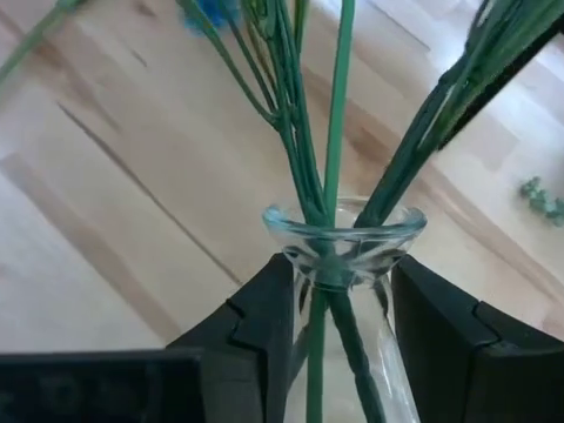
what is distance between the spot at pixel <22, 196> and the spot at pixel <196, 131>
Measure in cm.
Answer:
Approximately 9.5 centimetres.
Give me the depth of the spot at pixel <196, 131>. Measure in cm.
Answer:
Approximately 23.4 centimetres.
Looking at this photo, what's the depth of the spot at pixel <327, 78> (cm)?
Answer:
Approximately 26.3 centimetres.
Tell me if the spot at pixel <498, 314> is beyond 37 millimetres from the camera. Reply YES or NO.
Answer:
YES.
